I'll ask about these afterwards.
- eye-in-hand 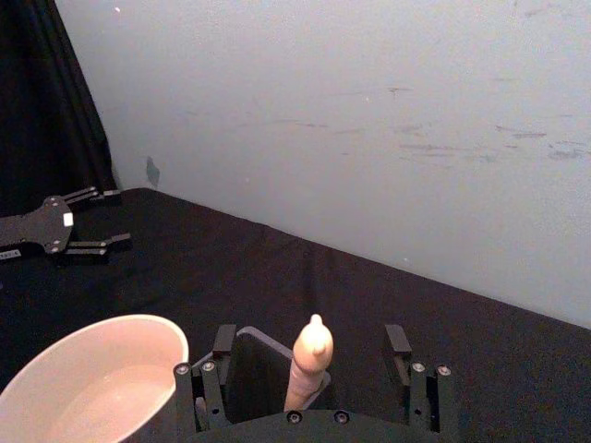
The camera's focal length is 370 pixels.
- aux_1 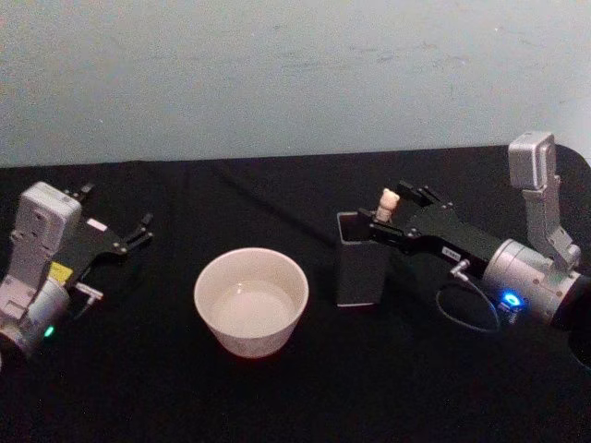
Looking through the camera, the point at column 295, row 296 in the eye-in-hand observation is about 0.433 meters away.
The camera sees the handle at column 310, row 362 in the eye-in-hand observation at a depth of 0.154 meters.
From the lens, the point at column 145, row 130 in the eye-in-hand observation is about 0.781 meters away.
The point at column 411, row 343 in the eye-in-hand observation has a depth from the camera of 0.351 meters.
